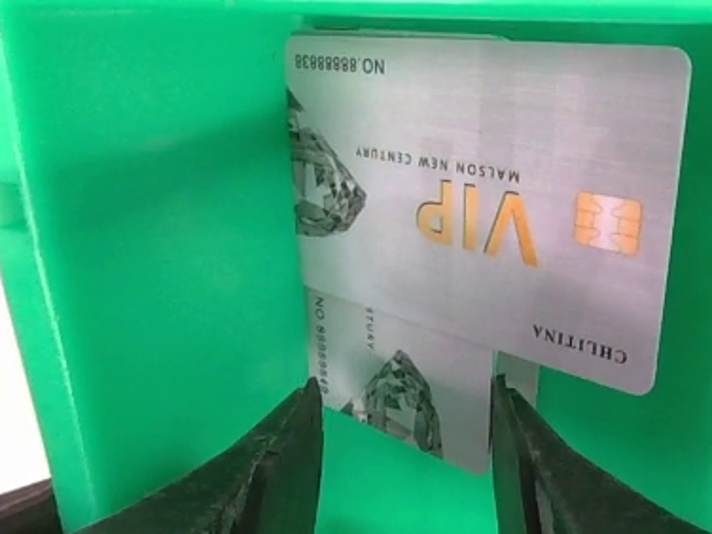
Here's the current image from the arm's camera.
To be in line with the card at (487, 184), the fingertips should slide 16 mm right.
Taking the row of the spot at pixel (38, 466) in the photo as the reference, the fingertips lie above it.
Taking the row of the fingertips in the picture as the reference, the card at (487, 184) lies above it.
